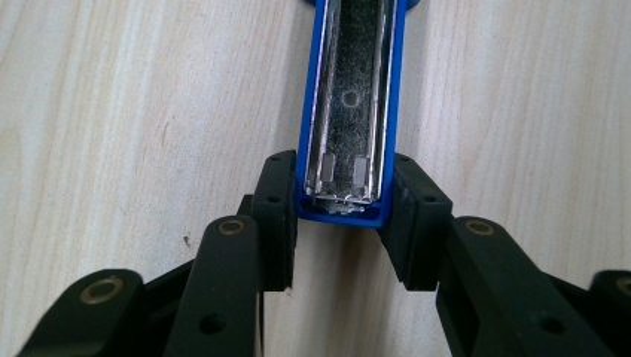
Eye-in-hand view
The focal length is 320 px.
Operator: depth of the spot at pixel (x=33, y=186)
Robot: 12.0 cm.
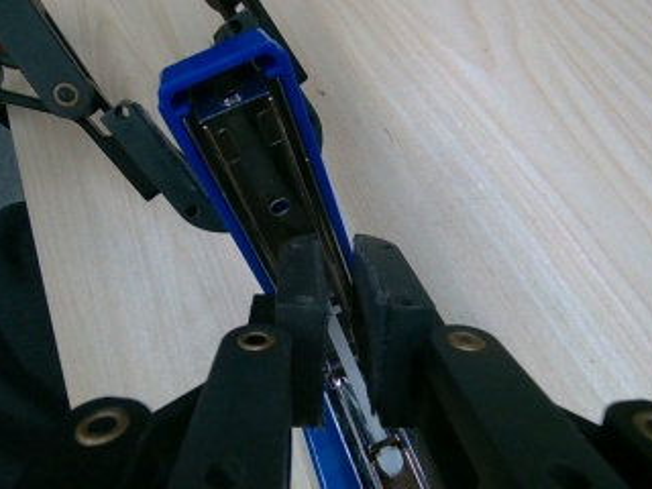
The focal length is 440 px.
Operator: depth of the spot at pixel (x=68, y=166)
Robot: 22.3 cm.
